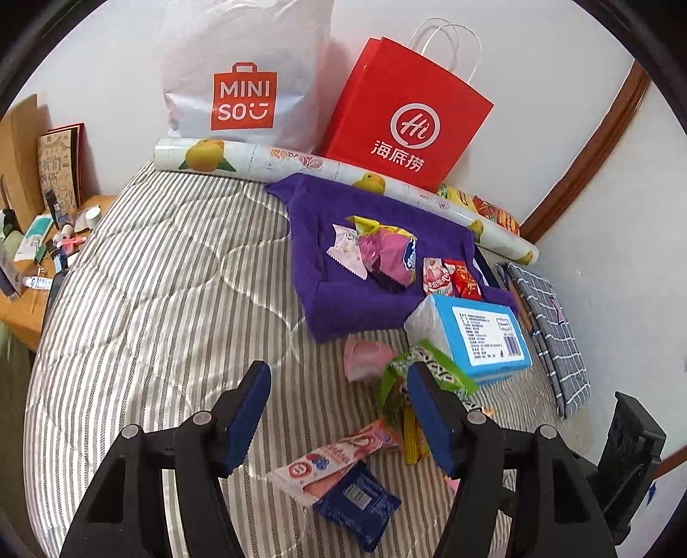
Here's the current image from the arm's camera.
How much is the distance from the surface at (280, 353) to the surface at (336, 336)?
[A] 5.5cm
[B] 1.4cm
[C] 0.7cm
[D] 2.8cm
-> [A] 5.5cm
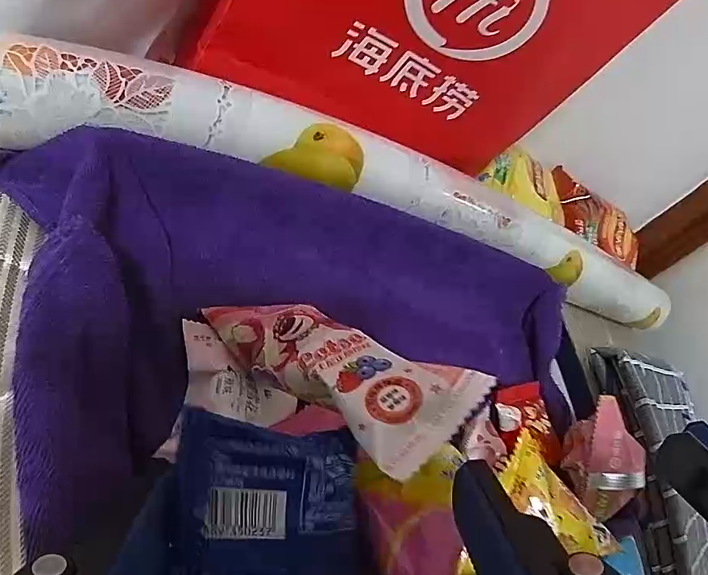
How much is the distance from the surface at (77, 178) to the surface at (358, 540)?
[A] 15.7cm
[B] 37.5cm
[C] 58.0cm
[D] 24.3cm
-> [A] 15.7cm
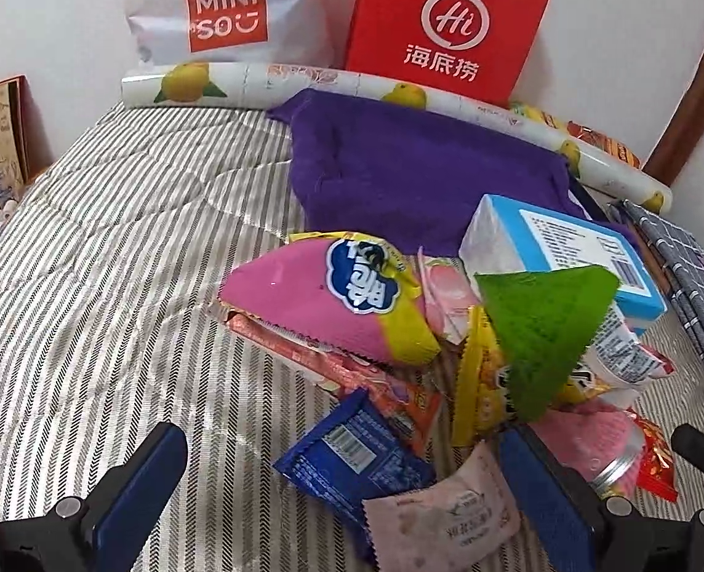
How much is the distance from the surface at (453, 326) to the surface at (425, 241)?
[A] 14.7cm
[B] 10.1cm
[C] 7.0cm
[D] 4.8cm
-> [B] 10.1cm
